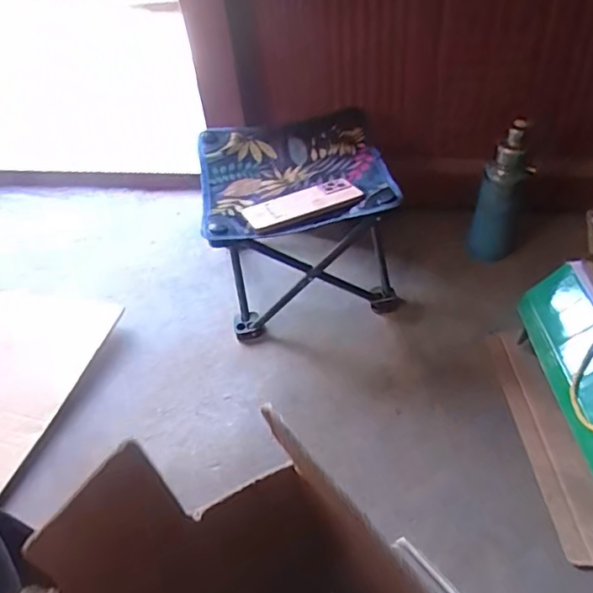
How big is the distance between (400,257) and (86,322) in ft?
1.80

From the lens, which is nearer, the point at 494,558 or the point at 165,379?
the point at 494,558

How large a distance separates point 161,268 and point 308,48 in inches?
18.46

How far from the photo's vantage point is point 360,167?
84.8cm

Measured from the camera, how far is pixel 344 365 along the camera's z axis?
855mm

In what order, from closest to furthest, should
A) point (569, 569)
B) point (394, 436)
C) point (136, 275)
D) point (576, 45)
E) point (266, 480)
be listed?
point (266, 480)
point (569, 569)
point (394, 436)
point (576, 45)
point (136, 275)

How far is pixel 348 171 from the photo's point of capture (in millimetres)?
856

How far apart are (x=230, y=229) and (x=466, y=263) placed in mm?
443

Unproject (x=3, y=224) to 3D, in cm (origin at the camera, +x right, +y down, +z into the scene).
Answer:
(-56.9, -14.1, 110.5)

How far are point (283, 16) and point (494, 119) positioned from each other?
1.265 ft

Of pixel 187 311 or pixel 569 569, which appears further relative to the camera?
pixel 187 311

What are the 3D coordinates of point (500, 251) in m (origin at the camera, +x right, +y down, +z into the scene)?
(0.340, -0.076, 0.940)

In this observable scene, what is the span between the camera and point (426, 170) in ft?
3.30

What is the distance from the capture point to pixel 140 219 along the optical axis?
1.12 meters

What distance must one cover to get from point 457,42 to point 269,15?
0.31 m

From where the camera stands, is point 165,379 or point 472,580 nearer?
point 472,580

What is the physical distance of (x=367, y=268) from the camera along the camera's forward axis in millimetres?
921

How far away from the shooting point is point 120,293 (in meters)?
1.00

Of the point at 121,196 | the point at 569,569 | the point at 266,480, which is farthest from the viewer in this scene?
the point at 121,196

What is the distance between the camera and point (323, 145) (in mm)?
890

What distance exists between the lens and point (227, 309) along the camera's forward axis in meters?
0.94

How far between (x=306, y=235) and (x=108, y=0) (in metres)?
1.91

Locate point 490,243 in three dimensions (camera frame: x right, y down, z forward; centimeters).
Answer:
(32.2, -8.8, 93.3)
